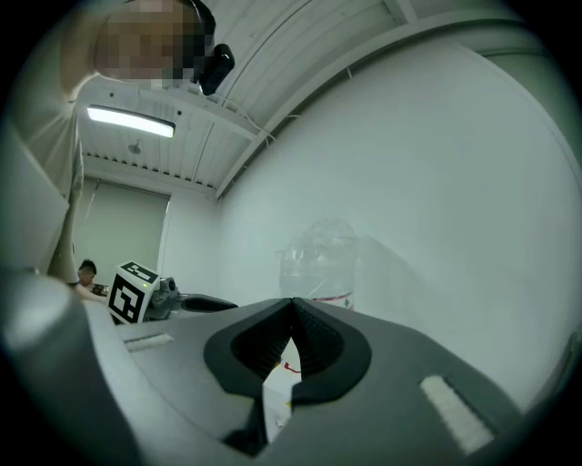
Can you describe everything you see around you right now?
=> I'm in a plain, pale-walled room with a ribbed white ceiling and a bright light fixture, and my gripper's dark jaws are in front of me. A clear plastic object stands near the wall, and a cube with black-and-white markers is off to the left. One person leans in close at the upper left, and another is farther back in the room.
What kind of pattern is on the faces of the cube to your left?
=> Black-and-white blocky square markers
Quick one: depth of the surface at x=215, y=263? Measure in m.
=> 2.48 m
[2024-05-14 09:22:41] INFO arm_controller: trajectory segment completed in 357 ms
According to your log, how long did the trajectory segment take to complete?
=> 357 ms
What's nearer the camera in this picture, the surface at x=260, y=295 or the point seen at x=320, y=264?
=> the point seen at x=320, y=264
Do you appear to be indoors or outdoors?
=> I'm indoors, in a room with pale walls and a white ceiling.
